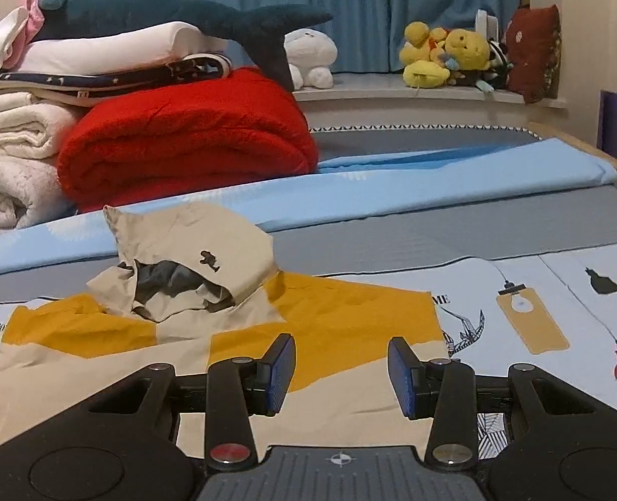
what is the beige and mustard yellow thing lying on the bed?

it's a piece of clothing with a collar, like a jacket or sweatshirt.

Depth ordering question: the shark plush at 169,13 in front of the spot at 77,292 relative to the camera? (yes/no)

no

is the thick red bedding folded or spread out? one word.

folded

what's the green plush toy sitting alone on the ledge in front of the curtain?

the plush sitting alone there is white, not green.

